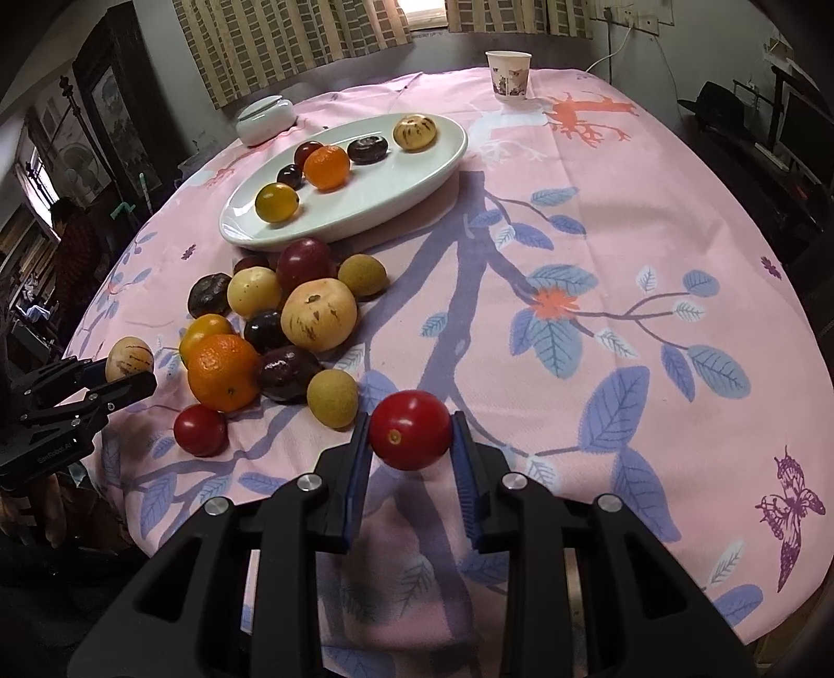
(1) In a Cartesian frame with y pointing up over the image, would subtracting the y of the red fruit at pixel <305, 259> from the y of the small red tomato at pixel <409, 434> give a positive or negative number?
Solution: Negative.
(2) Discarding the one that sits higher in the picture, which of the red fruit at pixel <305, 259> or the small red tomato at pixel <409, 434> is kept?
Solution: The small red tomato.
